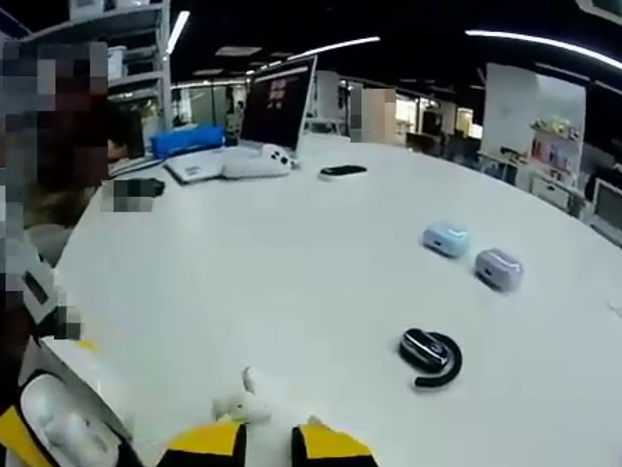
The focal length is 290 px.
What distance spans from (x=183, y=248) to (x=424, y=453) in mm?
264

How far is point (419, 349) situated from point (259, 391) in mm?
93

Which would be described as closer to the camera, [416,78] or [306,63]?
[306,63]

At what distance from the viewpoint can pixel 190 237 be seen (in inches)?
11.64

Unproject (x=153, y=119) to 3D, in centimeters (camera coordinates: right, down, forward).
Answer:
(-107.4, -86.5, 176.4)

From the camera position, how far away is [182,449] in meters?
0.063

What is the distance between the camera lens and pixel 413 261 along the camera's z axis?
0.270 m

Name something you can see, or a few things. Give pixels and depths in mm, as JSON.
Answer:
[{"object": "case", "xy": [63, 435], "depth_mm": 53}, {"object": "earbud", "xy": [238, 403], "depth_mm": 117}]

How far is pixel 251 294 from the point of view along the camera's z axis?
0.679ft

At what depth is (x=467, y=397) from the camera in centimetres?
12.9

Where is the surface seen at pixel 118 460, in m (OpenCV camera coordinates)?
(-0.061, 0.071, 0.057)

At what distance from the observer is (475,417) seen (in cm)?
11.6

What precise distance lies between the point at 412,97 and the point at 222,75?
11.981ft

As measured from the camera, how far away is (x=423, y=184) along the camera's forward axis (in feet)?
1.891

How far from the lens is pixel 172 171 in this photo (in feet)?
2.076

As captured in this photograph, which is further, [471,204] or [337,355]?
[471,204]

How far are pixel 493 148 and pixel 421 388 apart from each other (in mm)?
5328

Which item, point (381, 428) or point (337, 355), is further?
point (337, 355)
